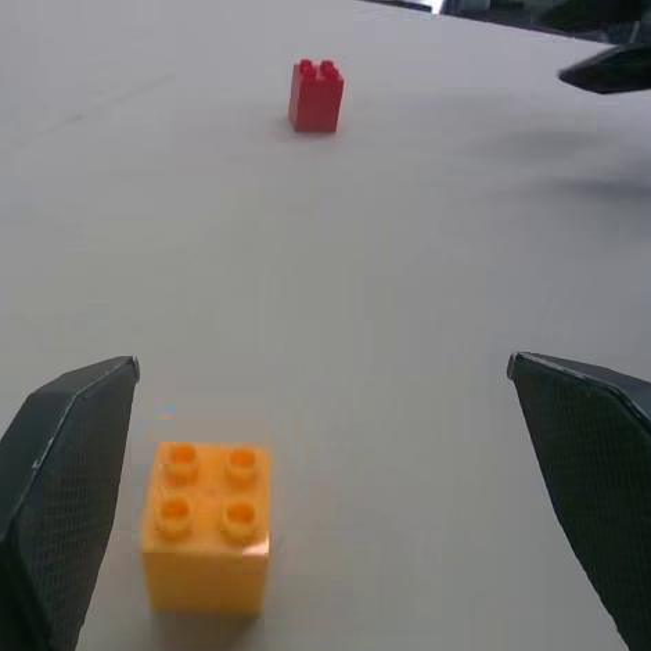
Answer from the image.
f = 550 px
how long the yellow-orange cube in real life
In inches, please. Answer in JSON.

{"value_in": 1.7}

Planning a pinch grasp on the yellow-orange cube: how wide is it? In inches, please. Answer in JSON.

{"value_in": 1.2}

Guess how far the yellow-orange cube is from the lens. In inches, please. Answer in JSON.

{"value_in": 5.2}

